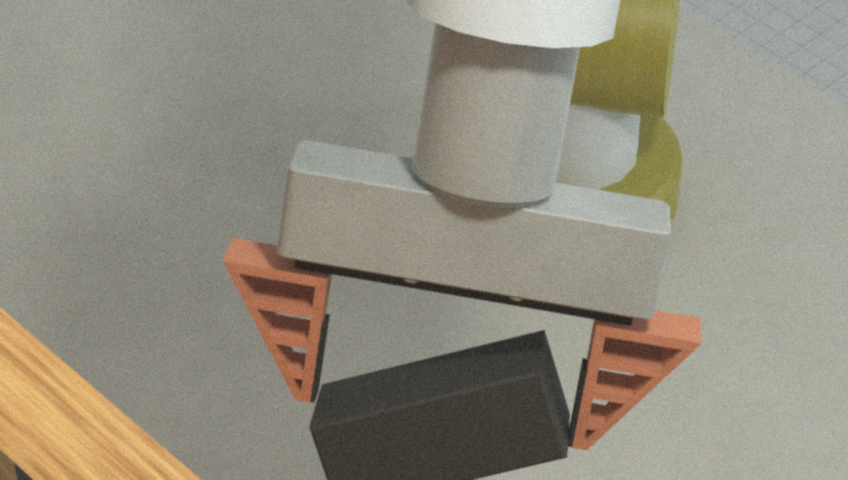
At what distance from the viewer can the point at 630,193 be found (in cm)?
127.1

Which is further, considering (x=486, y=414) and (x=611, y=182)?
(x=611, y=182)

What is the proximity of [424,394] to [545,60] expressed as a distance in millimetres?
120

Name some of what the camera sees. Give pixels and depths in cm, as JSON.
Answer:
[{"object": "block", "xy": [446, 415], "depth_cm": 79.2}]

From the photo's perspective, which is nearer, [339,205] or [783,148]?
[339,205]

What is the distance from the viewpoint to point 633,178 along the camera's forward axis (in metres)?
1.279

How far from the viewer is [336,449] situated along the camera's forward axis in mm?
799

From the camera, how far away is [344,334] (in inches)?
49.19

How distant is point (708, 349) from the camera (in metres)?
1.240

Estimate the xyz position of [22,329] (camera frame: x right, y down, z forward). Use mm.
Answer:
(-71, 16, 435)

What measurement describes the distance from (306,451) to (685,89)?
0.334m

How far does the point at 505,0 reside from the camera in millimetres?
729

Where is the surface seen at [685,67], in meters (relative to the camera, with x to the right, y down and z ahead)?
(0.147, -0.097, 1.396)

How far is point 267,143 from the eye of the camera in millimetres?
1353

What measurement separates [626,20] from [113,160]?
313 millimetres

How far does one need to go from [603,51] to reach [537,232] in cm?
43.6

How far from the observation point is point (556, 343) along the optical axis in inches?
48.97

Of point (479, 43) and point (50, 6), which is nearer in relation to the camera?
point (479, 43)
